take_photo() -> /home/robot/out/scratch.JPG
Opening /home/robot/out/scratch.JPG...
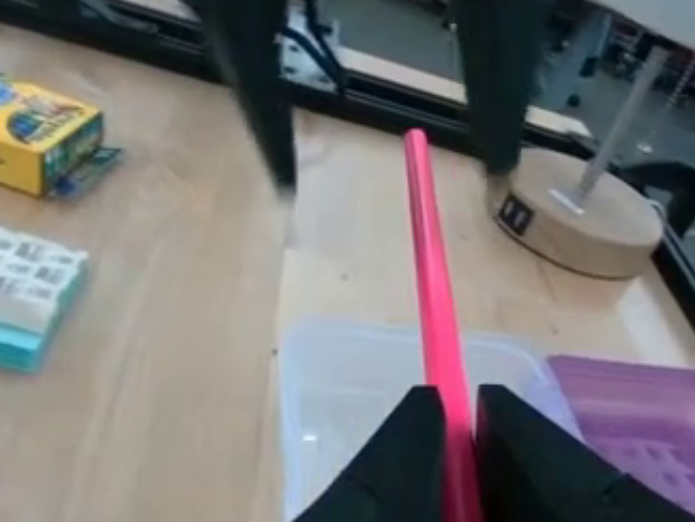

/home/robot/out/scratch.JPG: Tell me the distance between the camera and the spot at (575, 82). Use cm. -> 299.5
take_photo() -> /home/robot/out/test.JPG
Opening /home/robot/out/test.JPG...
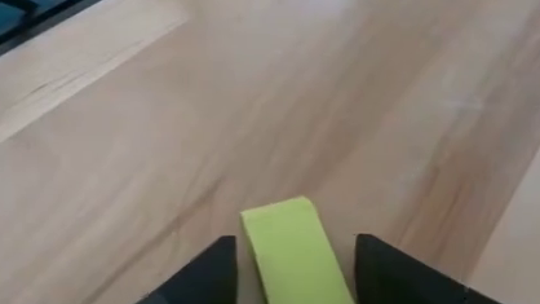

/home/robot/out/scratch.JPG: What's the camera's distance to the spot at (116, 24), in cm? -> 55.8
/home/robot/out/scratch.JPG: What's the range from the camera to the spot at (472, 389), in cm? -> 34.0
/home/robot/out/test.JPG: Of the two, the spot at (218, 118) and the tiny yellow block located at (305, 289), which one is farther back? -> spot at (218, 118)
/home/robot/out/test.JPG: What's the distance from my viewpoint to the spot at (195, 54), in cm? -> 14.2
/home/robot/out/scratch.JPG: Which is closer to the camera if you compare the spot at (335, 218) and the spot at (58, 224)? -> spot at (58, 224)
